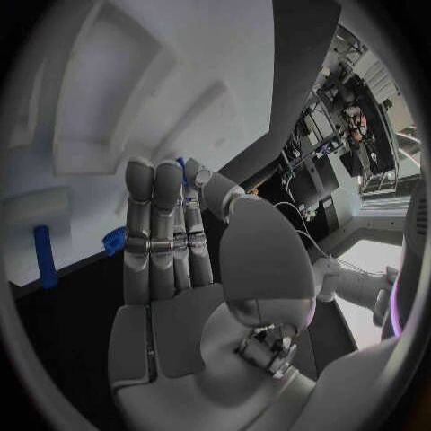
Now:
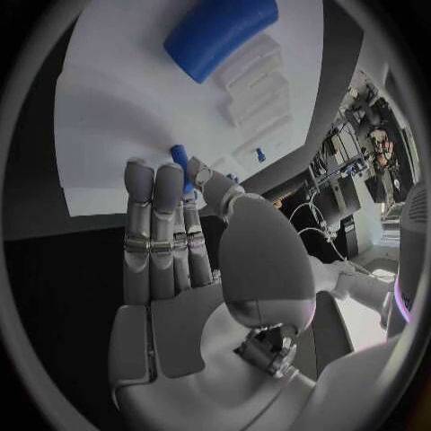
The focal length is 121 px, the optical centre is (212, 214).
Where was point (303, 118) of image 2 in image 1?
[256, 89]
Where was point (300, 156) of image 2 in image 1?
[267, 146]
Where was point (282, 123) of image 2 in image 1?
[210, 104]
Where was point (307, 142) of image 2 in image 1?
[273, 128]
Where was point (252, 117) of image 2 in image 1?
[124, 119]
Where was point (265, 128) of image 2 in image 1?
[172, 125]
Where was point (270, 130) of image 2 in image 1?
[188, 124]
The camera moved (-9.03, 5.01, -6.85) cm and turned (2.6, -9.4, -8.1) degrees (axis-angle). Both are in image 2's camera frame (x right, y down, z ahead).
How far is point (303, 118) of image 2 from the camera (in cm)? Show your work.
Same point in image 1: (256, 89)
Lens distortion: too large to triangulate
Depth ≈ 15.2 cm
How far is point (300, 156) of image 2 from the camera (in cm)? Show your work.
Same point in image 1: (267, 146)
Lens distortion: too large to triangulate
Depth ≈ 33.1 cm
